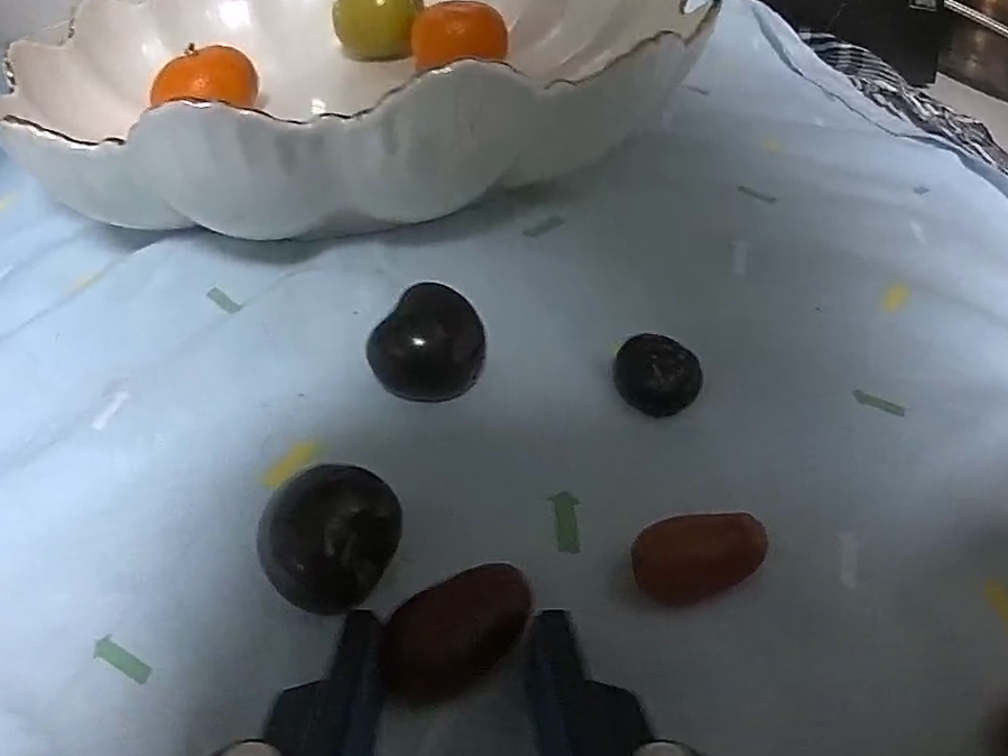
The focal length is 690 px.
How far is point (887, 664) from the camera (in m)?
0.120
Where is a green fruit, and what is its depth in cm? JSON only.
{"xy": [377, 14], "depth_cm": 28.4}
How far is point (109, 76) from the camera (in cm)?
26.1
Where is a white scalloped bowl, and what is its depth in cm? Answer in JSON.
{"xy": [285, 165], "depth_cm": 15.4}
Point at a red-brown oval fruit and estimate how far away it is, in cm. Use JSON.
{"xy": [700, 554], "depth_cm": 12.9}
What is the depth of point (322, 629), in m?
0.131
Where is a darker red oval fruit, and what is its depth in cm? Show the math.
Location: (459, 630)
Endpoints: (432, 585), (479, 679)
Span in the image = sqrt((479 - 432)^2 + (679 - 585)^2) = 105 px
Real span ≈ 1.9 cm
Depth = focal length * real span / span in the image = 690 * 1.9 / 105 = 12.5 cm
